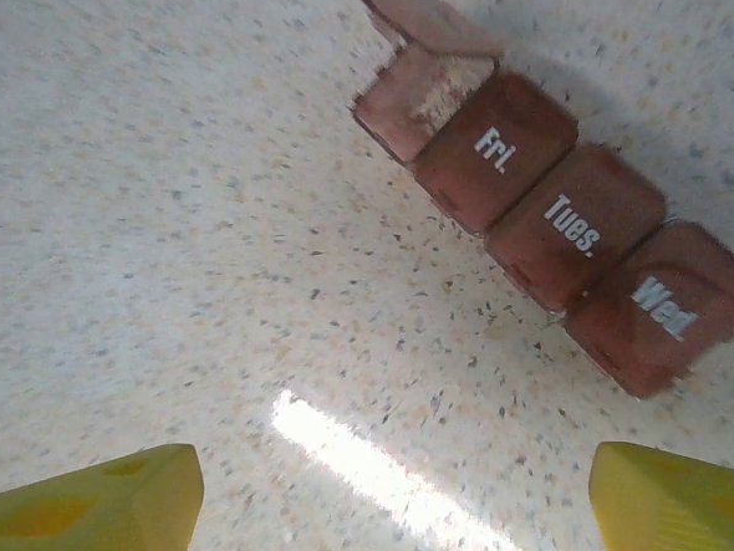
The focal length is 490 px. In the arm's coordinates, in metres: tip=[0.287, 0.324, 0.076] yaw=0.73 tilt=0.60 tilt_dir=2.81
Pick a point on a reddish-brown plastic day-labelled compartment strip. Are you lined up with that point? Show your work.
Reddish-brown plastic day-labelled compartment strip: pixel (594, 207)
Going straight down, the gripper lands at: (458, 408)
Offset right in the picture ≈ 0.039 m
Offset up in the picture ≈ 0.056 m
Picture right, in the arm's axes = (cos(yaw), sin(yaw)) = (cos(0.73), sin(0.73)) = (0.745, 0.667)
Picture up, in the arm's axes = (-sin(yaw), cos(yaw)) = (-0.667, 0.745)
Move = offset right · picture right + offset up · picture up = 0.039 · (0.745, 0.667) + 0.056 · (-0.667, 0.745) = (-0.008, 0.068) m
Goal = tip + move = (0.287, 0.324) + (-0.008, 0.068) = (0.279, 0.392) m
Distance to move = √((-0.008)² + 0.068²) = 0.068 m
Lined up (within 0.02 m)? 0.068 ≥ 0.02, so no
